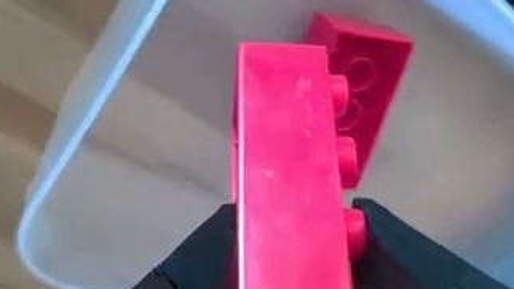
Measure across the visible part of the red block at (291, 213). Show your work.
Actual span ≈ 1.8 cm
Opposite edges: (239, 215), (346, 212)
Span in the image = √((346 − 239)² + (215 − 212)²) = 107 px
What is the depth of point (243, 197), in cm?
9.1
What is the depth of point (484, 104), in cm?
24.3
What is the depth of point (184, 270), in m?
0.07
